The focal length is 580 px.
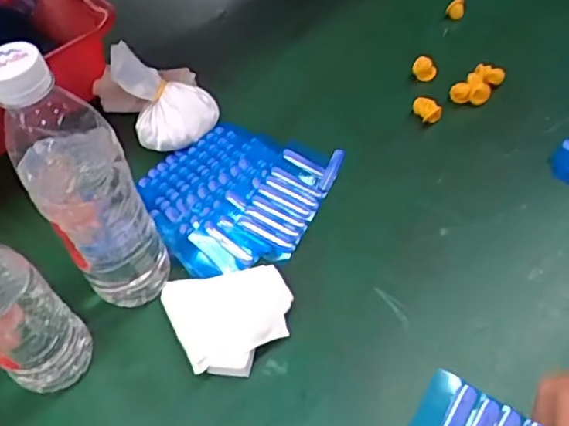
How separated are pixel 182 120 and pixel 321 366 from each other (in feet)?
0.835

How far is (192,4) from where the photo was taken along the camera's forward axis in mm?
872

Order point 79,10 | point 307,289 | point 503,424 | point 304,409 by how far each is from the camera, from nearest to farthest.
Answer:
point 503,424, point 304,409, point 307,289, point 79,10

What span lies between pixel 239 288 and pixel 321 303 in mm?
64

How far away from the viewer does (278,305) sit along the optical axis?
0.439 meters

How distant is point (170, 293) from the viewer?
0.467m

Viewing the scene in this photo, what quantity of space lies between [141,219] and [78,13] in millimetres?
295

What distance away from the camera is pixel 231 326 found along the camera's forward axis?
0.433 metres

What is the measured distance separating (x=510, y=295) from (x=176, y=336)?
256 millimetres

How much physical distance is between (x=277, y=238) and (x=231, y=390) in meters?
0.137

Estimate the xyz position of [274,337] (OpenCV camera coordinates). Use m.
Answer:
(-0.007, 0.092, 0.427)

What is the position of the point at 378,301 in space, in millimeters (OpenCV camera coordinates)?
(72, 68, 447)

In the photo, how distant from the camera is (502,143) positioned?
0.538 m

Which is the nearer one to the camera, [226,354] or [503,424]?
[503,424]

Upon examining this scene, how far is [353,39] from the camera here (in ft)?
2.095

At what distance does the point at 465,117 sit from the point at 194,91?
0.260 meters

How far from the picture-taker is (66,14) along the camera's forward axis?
1.991 ft

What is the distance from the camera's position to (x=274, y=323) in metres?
0.432

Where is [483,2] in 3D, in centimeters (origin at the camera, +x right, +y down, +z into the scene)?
(21.9, -23.2, 64.0)

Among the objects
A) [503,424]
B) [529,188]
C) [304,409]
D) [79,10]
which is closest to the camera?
[503,424]

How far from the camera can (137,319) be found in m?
0.457

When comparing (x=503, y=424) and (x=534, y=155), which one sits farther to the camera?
(x=534, y=155)

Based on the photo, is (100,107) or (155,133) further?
(100,107)
